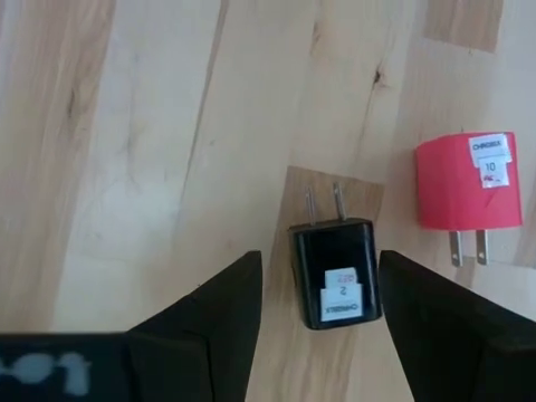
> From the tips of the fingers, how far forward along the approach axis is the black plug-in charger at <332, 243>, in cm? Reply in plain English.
To be level with the black plug-in charger at <332, 243>, the gripper must still advance 2.6 cm.
